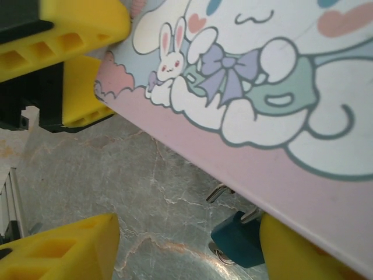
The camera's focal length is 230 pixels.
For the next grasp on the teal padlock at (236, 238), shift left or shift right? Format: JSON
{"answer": "right"}
